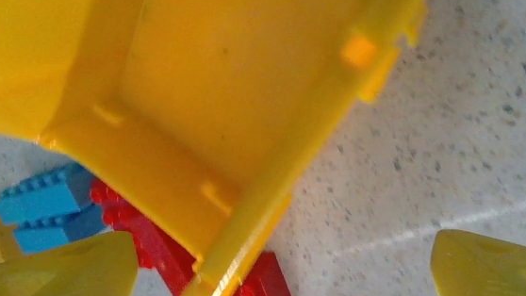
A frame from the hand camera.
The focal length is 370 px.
Compared with the spot now at the image centre, does the yellow bin at (180, 35) slip out of the picture later or earlier when the camera turns right? Format: JSON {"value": "earlier"}
Which way should the blue brick at (57, 192) be pushed to move it toward the nearest side edge of the photo, right or left? Format: JSON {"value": "left"}
To push the yellow bin at (180, 35) off the nearer of the photo's left and right edges, which side of it do I poke, right or left? Format: JSON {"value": "right"}
